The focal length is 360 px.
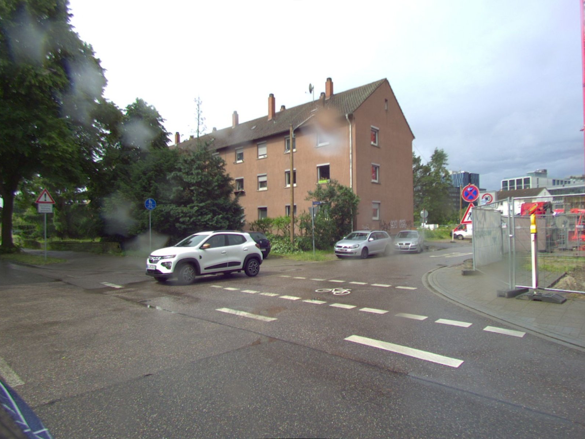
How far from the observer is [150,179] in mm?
24124

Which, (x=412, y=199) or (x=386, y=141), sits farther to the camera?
(x=412, y=199)

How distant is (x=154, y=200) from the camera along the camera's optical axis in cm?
1971

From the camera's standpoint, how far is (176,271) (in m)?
10.1

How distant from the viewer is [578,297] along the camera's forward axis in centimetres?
695

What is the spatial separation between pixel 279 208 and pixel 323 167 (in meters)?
4.94

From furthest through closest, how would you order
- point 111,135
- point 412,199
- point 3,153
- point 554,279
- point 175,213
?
point 412,199
point 111,135
point 3,153
point 175,213
point 554,279

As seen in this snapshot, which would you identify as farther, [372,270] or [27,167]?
[27,167]

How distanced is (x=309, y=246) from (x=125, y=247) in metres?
12.0

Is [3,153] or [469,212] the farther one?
[3,153]

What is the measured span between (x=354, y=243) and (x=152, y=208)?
10887 mm

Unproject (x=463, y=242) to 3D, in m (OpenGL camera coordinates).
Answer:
(17.69, -2.32, -37.27)

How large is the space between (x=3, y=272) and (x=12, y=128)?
13.4 meters

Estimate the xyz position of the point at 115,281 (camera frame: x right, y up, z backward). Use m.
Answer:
(-5.40, -1.83, -11.28)

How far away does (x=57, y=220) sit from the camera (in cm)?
4493

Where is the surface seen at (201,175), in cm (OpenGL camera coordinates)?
(-543, 256, -2189)

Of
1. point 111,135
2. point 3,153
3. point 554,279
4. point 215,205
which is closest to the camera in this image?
point 554,279

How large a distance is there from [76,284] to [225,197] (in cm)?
1374

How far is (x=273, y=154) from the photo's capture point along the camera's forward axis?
101 ft

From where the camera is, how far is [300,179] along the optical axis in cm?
2878

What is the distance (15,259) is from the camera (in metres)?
19.7

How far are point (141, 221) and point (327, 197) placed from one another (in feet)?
37.0

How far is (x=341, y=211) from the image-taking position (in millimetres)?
23988
